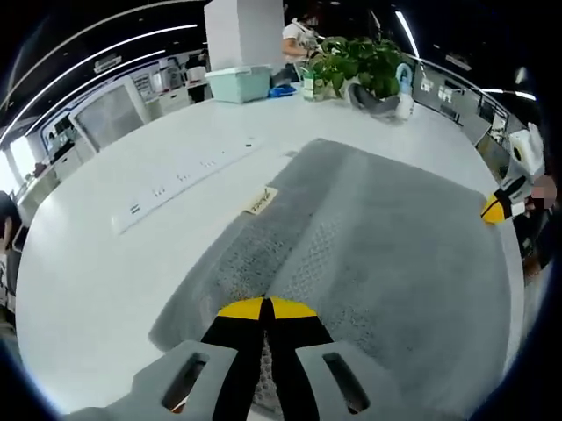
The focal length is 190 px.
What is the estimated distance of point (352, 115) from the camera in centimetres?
43.2

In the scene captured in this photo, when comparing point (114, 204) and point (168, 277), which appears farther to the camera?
point (114, 204)

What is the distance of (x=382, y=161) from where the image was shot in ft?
0.765

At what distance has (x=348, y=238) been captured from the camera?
0.147 meters

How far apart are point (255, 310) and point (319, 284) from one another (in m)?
0.053

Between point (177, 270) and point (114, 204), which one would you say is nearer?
point (177, 270)

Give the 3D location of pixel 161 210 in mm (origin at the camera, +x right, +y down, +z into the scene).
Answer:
(-135, -4, 195)

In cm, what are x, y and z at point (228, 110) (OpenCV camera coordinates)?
(-13.4, -30.8, 49.0)

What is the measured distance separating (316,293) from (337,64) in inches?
25.00

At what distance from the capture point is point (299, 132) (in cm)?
32.8

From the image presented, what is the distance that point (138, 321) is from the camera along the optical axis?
103mm

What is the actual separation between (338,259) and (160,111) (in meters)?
2.609

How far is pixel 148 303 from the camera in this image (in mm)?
116

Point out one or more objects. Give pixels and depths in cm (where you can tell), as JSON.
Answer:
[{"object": "potted plant", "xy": [356, 66], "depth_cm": 39.5}, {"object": "small tan label", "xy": [261, 203], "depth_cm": 18.7}, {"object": "teal bin", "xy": [242, 81], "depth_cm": 49.3}, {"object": "white power strip", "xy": [184, 180], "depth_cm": 23.4}, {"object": "grey towel", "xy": [377, 255], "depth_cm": 13.2}, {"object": "white round table", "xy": [105, 262]}]

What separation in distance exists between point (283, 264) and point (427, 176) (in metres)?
0.258

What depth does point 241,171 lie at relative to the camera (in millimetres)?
238

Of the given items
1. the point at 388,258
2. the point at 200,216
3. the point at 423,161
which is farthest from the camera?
the point at 423,161

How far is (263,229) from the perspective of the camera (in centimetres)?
15.8
